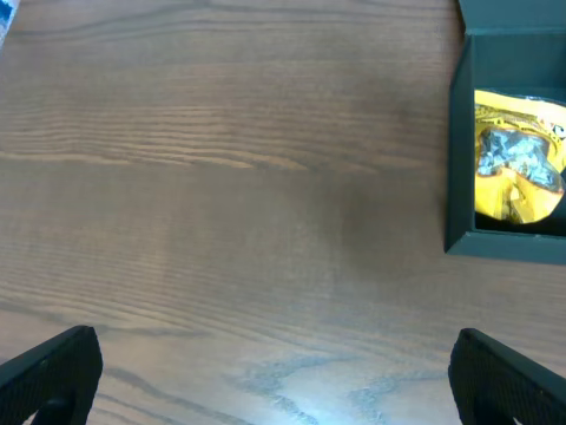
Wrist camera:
The yellow candy bag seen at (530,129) sits 32.7 centimetres from the camera.
From the fingertips, the distance to the box seen at (532,57) comes to 38.0 centimetres.
To grasp the yellow candy bag, the jaws have to slide right.
